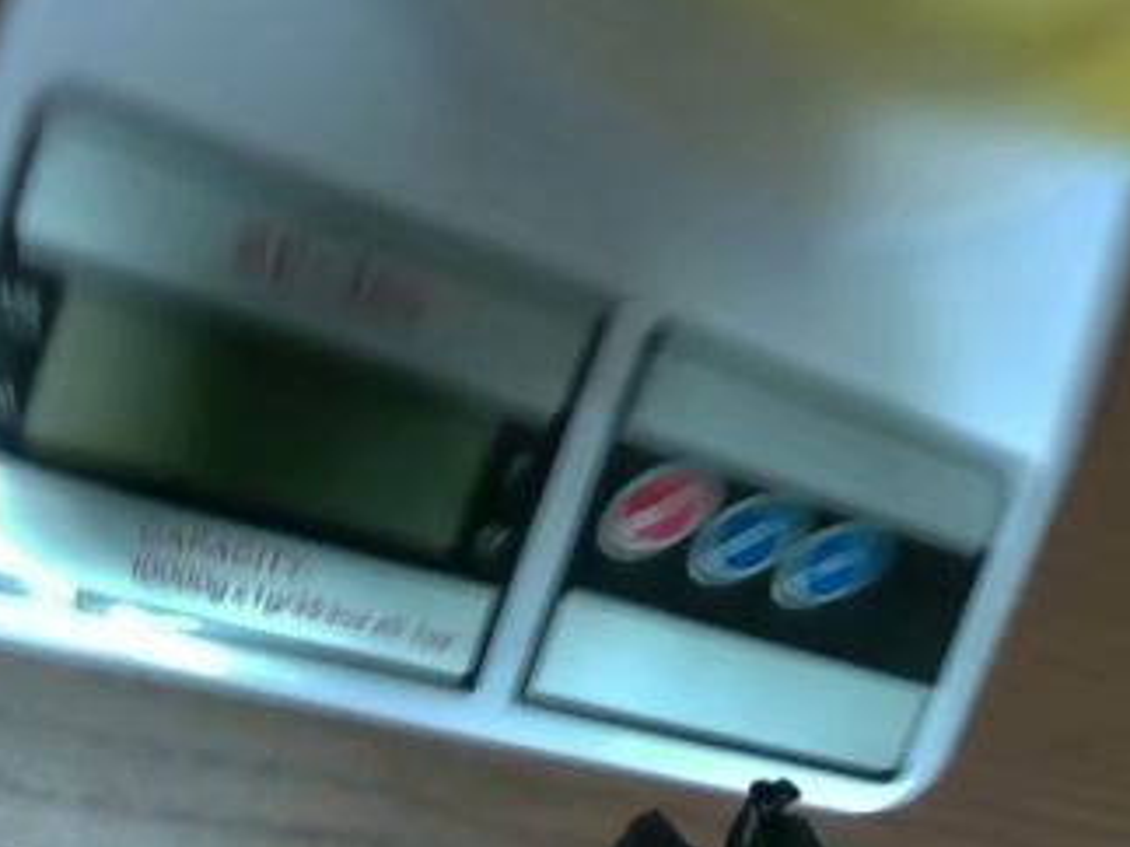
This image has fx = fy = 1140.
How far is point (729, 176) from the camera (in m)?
0.147
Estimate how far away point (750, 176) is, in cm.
14.8
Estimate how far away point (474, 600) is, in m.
0.150
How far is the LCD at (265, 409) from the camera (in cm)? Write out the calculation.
True span ≈ 2.1 cm
Opposite edges: (237, 508), (286, 337)
Apparent span = √((286 - 237)² + (508 - 337)²) = 178 px
Depth = focal length × true span / apparent span = 1140 × 2.1 / 178 = 13.4 cm
